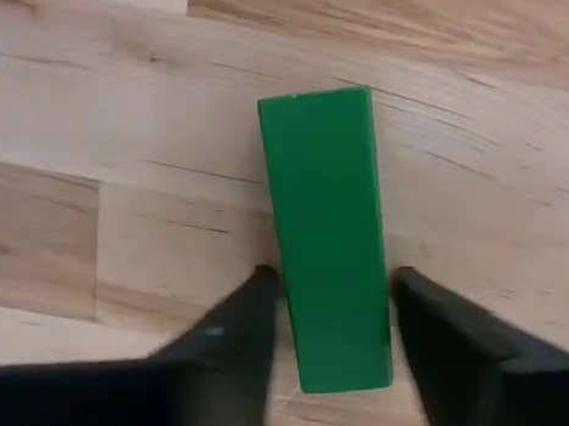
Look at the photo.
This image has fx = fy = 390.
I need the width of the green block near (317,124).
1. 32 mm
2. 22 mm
2.
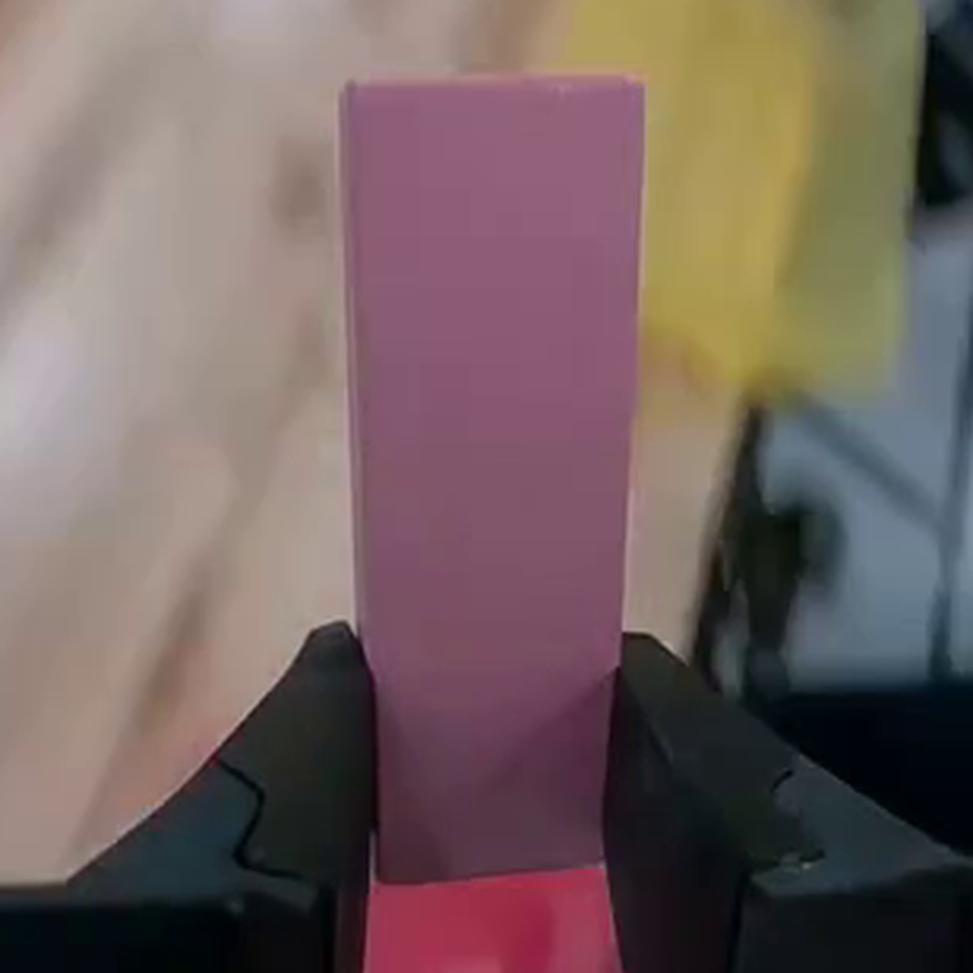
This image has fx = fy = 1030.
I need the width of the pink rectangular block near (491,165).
24 mm
